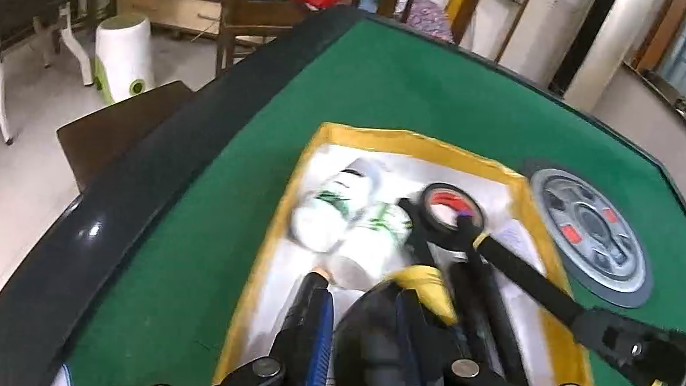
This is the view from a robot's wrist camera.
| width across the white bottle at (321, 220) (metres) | 0.029 |
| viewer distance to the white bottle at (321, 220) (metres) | 0.215 |
